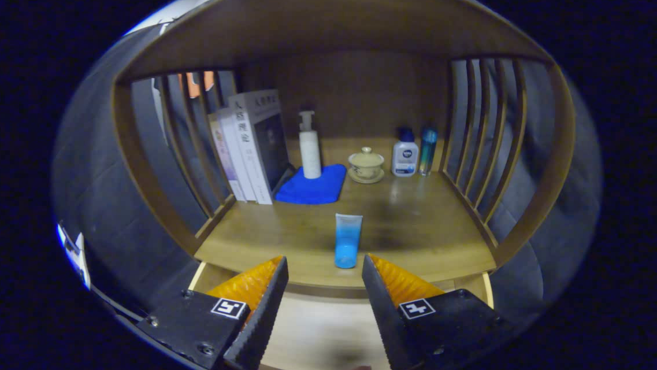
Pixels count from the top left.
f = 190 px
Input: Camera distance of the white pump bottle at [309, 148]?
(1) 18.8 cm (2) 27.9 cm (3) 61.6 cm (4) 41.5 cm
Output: 4
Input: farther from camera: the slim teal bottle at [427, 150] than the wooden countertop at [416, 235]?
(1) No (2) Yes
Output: 2
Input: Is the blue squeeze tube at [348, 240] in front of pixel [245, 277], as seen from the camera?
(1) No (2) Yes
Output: 1
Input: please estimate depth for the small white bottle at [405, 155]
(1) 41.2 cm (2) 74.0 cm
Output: 1
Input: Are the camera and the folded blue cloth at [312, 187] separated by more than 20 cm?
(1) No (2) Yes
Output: 2
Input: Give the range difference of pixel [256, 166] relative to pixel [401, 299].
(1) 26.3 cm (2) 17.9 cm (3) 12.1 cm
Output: 1
